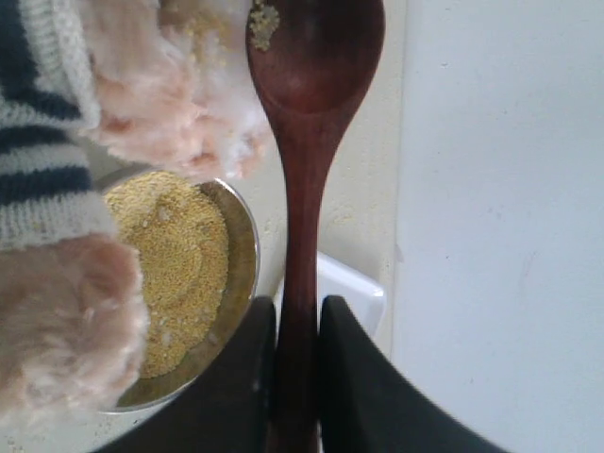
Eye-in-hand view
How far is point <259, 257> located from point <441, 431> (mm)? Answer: 244mm
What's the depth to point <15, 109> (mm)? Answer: 123mm
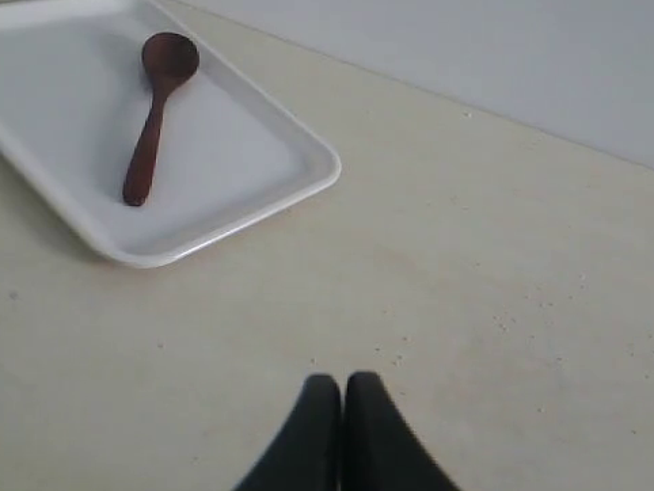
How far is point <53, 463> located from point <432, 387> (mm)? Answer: 196mm
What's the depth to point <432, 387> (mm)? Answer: 378mm
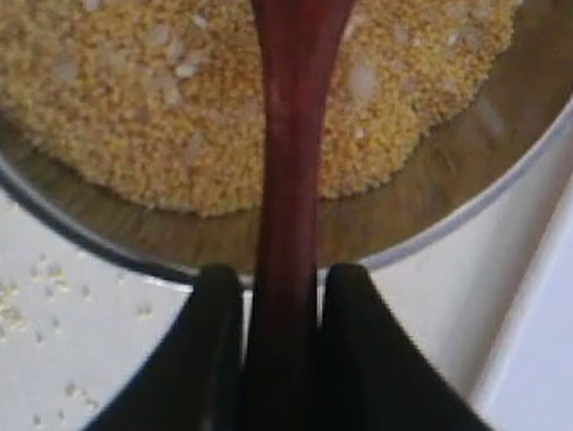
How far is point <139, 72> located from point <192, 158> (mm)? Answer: 18mm
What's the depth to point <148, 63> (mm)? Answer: 137mm
